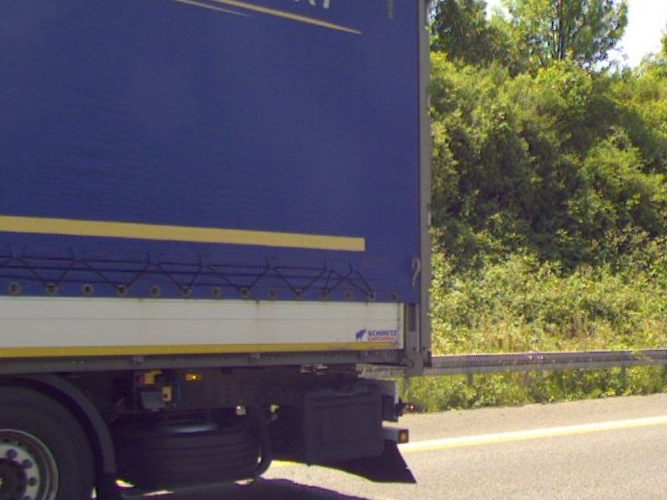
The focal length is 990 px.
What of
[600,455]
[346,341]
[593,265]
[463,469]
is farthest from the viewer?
[593,265]

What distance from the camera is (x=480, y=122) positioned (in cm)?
2548

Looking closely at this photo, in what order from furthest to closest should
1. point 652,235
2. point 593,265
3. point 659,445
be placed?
1. point 652,235
2. point 593,265
3. point 659,445

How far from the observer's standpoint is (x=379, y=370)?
755 centimetres

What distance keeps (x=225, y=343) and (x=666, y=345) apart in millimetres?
15322

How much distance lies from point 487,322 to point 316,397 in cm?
1256

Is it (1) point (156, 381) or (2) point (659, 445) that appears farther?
(2) point (659, 445)

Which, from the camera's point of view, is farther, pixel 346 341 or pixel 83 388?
pixel 346 341

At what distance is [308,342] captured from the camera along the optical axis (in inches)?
259

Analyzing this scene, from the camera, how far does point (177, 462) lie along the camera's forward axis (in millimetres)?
6292

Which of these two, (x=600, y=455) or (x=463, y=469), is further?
(x=600, y=455)

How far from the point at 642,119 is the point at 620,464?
25.3 meters

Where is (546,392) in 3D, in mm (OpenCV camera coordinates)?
(3652, 2331, 16569)

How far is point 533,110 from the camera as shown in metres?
25.9

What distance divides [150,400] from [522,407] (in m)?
9.39

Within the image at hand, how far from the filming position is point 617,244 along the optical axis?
81.9 ft

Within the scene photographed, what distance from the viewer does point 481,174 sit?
80.2 feet

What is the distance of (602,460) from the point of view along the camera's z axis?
9.39 metres

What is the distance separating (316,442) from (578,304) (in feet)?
51.1

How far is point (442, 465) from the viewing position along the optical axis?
930cm

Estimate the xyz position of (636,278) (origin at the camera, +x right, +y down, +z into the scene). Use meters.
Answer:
(7.56, 0.67, 24.05)

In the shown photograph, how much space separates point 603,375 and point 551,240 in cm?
754

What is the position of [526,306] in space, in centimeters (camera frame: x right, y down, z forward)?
(414, 116, 2089)
